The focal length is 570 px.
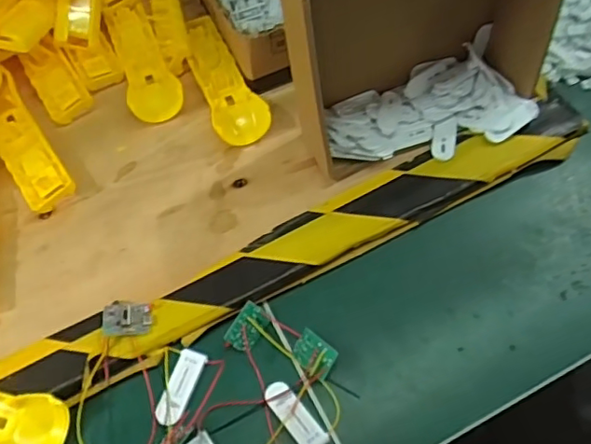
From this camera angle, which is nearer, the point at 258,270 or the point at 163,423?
the point at 163,423

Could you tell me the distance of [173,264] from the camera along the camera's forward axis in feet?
1.587

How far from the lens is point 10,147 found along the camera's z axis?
53.0cm

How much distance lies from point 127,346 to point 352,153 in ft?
0.807

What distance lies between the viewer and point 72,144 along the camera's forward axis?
0.545 metres

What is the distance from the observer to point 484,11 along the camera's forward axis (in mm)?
508

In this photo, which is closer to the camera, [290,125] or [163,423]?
[163,423]

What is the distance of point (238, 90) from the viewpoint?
0.548 metres

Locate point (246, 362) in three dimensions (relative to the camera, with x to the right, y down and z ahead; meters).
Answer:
(-0.038, 0.110, 0.449)

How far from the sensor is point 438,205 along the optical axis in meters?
0.489

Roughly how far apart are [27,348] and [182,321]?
0.124m

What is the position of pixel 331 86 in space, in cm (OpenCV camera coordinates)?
(3.2, -11.9, 50.4)

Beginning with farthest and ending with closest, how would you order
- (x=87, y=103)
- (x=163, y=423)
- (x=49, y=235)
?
(x=87, y=103), (x=49, y=235), (x=163, y=423)

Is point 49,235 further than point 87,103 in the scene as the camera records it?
No

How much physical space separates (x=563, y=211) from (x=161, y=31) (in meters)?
0.421

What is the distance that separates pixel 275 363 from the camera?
448mm

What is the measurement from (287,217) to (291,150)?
68 millimetres

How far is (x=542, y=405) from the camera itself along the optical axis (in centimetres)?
116.3

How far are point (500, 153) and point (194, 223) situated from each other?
27.7cm

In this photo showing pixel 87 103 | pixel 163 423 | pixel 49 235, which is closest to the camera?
pixel 163 423

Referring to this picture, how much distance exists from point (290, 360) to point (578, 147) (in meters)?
0.328

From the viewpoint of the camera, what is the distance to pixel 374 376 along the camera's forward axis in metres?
0.438

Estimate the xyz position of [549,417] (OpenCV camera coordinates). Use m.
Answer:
(0.511, 0.393, 1.153)
